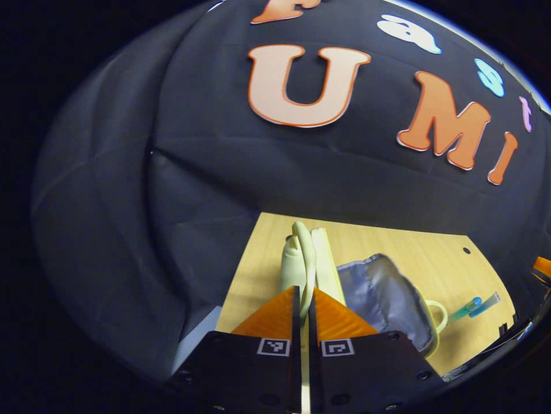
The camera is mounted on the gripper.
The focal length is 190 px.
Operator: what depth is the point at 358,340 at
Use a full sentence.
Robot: The depth of the point at 358,340 is 1.9 inches.
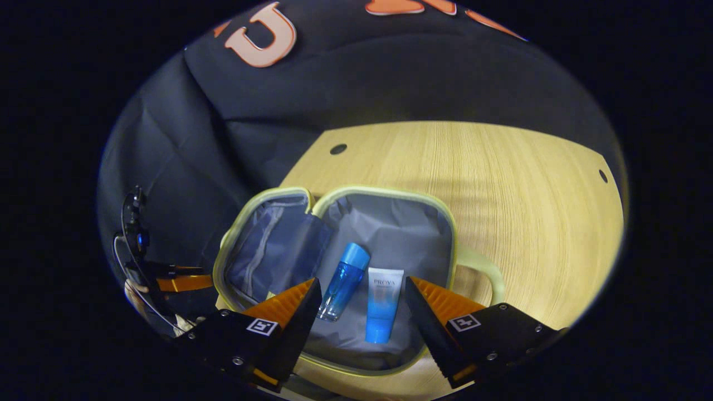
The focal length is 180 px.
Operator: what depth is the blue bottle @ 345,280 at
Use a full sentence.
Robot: The depth of the blue bottle @ 345,280 is 9.3 inches.
